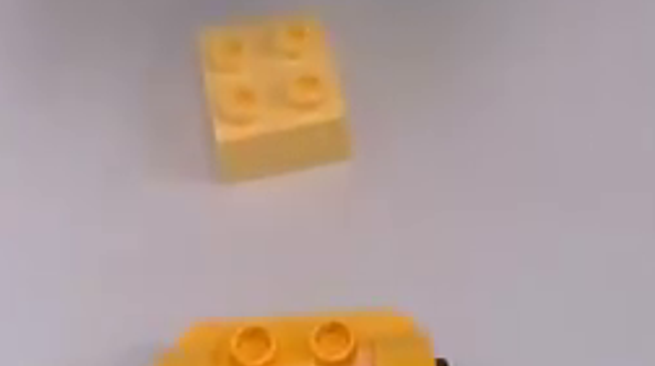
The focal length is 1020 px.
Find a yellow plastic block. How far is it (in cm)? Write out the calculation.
Location: (271, 71)
Endpoints: (262, 22), (287, 171)
Span in the image = √((287 - 262)² + (171 - 22)²) = 151 px
Actual span ≈ 3.9 cm
Depth = focal length · actual span / span in the image = 1020 · 3.9 / 151 = 26.3 cm
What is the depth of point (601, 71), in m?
0.270
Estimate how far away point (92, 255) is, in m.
0.249
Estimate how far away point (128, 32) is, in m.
0.294
